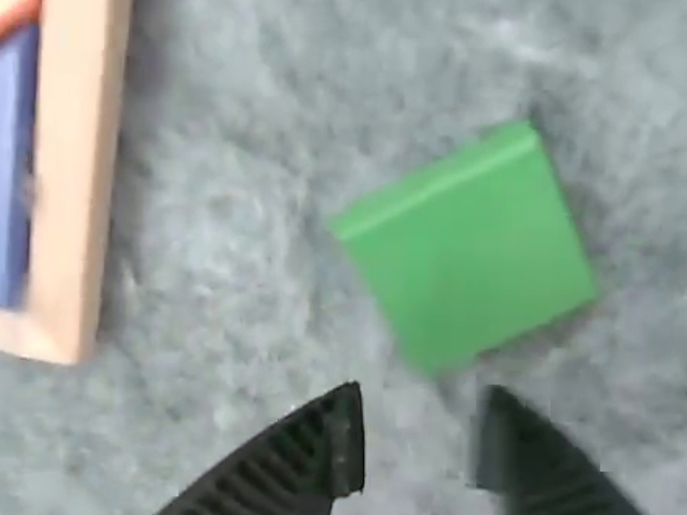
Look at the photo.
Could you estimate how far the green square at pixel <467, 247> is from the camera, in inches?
About 5.0 inches.

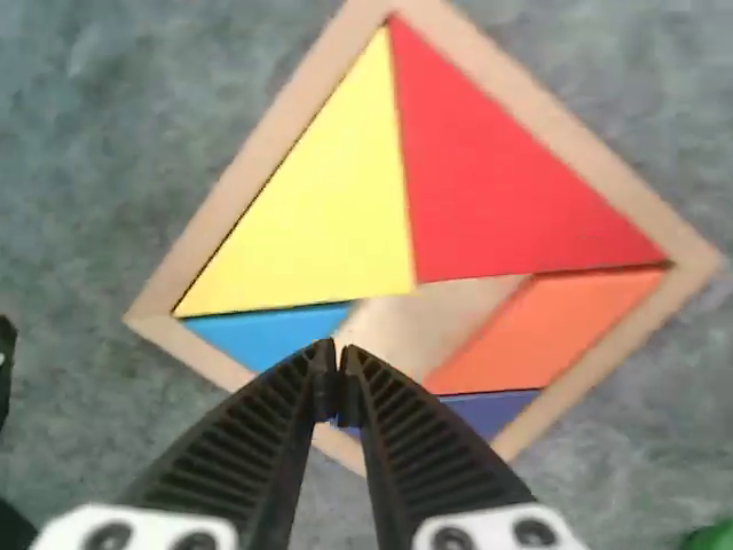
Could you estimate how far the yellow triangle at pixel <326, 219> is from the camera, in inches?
About 5.8 inches.

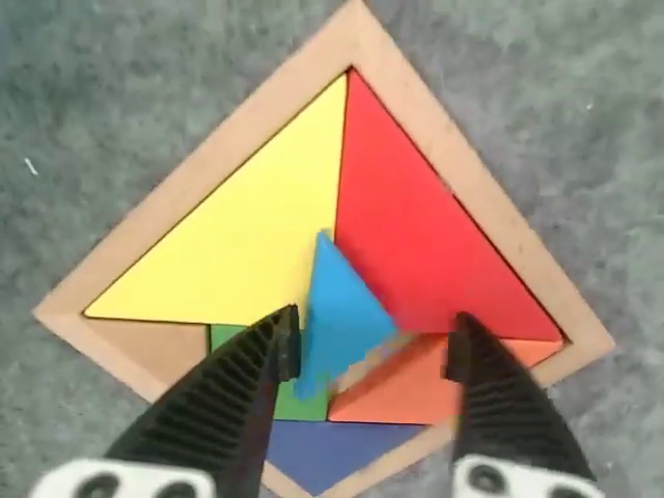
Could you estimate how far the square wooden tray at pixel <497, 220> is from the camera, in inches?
About 5.2 inches.

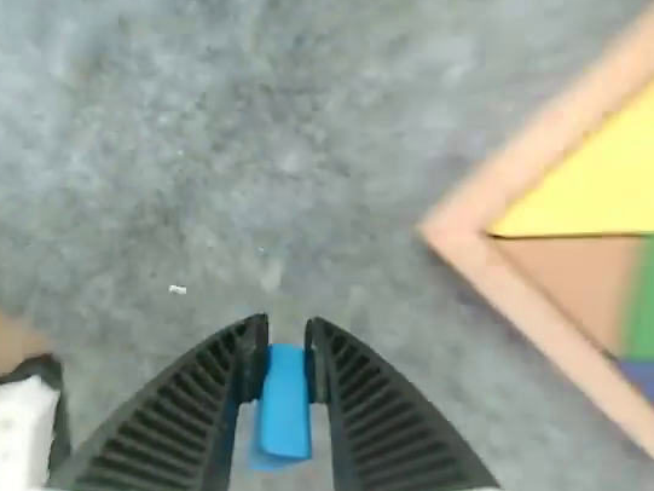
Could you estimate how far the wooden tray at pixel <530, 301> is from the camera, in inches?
About 6.1 inches.

